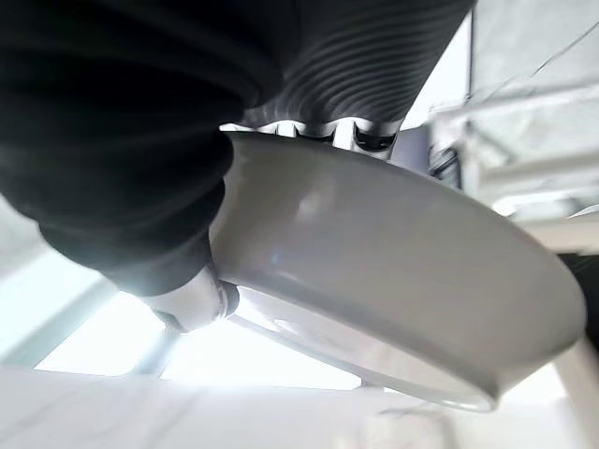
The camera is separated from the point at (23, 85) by 4 cm.
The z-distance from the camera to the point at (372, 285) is 9 cm.
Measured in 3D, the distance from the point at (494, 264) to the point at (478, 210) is 2 cm.
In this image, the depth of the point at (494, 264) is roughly 9 cm.
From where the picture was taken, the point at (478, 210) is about 9 cm away.
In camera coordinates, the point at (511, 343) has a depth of 10 cm.
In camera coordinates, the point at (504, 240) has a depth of 10 cm.
